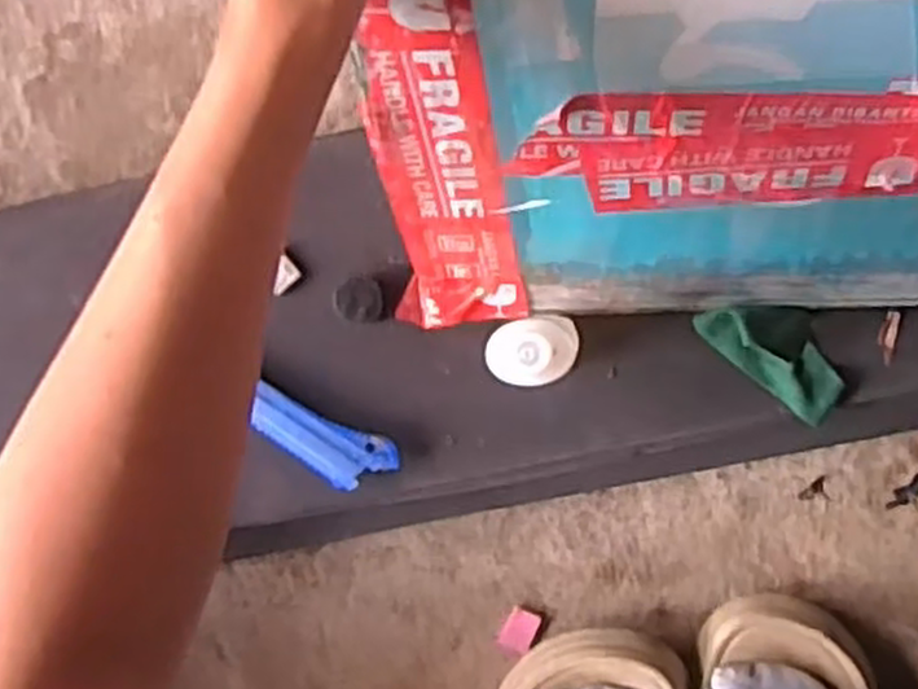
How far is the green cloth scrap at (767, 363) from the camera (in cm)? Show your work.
Endpoints: (695, 315), (825, 420)
Real size ≈ 8.5 cm
Apparent size = √((825 - 695)² + (420 - 315)²) = 167 px
Focal length ≈ 1010 px
Depth = focal length × real size / apparent size = 1010 × 8.5 / 167 = 51.4 cm
